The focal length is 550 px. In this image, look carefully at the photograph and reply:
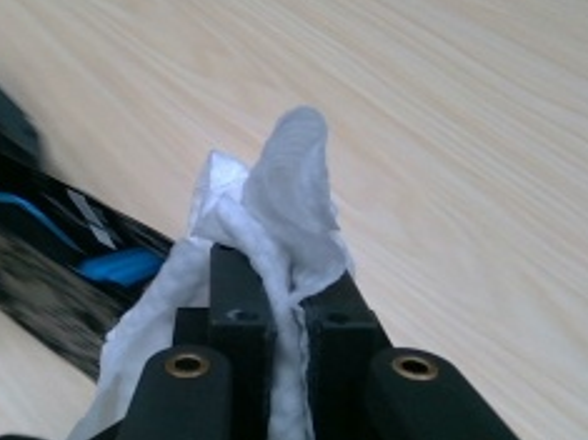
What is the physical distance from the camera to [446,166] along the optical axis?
0.259 m

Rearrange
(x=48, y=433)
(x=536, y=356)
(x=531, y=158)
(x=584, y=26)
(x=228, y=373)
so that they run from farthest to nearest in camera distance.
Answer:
1. (x=584, y=26)
2. (x=531, y=158)
3. (x=536, y=356)
4. (x=48, y=433)
5. (x=228, y=373)

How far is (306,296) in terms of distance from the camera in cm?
8.9

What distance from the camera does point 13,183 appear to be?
5.52 inches

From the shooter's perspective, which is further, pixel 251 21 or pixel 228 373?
pixel 251 21

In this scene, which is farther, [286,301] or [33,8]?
[33,8]

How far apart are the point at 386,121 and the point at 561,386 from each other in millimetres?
140

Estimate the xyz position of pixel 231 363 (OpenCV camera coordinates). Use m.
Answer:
(-0.009, 0.020, 0.074)

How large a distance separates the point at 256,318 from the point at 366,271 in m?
0.140

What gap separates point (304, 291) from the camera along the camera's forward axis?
0.296 feet

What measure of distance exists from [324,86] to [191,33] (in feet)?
0.278

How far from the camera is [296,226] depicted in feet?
0.308

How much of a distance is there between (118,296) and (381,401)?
2.81 inches

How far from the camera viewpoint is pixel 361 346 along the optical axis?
0.250ft

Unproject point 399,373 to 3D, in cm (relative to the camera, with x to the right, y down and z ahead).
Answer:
(1.3, 1.9, 6.9)

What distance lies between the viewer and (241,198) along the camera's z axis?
0.097 meters

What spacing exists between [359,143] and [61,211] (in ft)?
0.514

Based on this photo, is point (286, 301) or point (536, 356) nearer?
point (286, 301)

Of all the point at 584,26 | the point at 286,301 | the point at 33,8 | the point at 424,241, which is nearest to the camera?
the point at 286,301

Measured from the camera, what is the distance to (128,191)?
224 mm

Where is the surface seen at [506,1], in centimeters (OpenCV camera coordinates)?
(13.3, -13.9, 37.1)

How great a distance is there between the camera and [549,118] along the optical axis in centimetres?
29.1

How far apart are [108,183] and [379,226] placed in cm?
11.4
